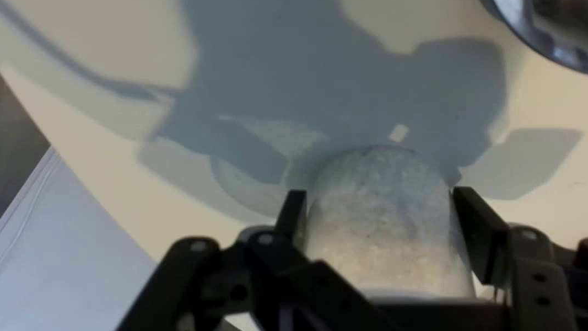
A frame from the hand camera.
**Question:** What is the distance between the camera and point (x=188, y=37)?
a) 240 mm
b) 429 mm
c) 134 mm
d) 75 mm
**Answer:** c

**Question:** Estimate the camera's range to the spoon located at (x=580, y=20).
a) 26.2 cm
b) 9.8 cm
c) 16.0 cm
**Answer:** b

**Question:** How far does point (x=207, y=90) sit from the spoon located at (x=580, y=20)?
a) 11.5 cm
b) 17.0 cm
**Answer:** a

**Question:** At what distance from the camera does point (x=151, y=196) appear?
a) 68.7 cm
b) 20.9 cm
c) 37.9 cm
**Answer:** b

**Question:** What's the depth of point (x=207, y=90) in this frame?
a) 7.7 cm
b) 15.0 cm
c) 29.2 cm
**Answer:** b

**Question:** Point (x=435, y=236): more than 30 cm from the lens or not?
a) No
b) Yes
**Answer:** a

